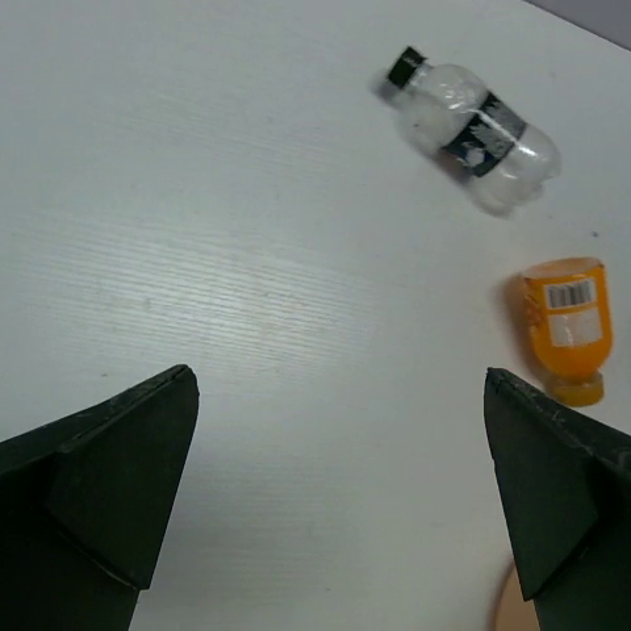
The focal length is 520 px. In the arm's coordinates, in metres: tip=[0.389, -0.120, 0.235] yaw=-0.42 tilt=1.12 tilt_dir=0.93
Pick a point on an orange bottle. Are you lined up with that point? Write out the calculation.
Orange bottle: at (565, 322)
Going straight down, the gripper lands at: (217, 400)
Gap right in the picture ≈ 0.257 m
Gap up in the picture ≈ 0.062 m
Picture right, in the arm's axes = (cos(yaw), sin(yaw)) = (cos(-0.42), sin(-0.42)) = (0.913, -0.408)
Picture up, in the arm's axes = (-sin(yaw), cos(yaw)) = (0.408, 0.913)
Move = gap right × picture right + gap up × picture up = 0.257 × (0.913, -0.408) + 0.062 × (0.408, 0.913) = (0.260, -0.048) m
Target = tip + move = (0.389, -0.120) + (0.260, -0.048) = (0.649, -0.168) m
Distance to move = √(0.260² + (-0.048)²) = 0.264 m
Lined up (within 0.02 m)? 0.264 ≥ 0.02, so no
